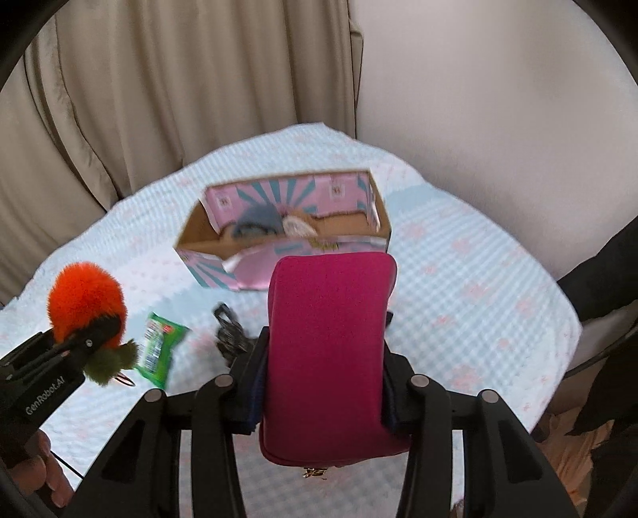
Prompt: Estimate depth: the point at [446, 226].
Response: ~0.438 metres

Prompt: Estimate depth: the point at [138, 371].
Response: ~0.290 metres

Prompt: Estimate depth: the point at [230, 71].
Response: ~0.586 metres

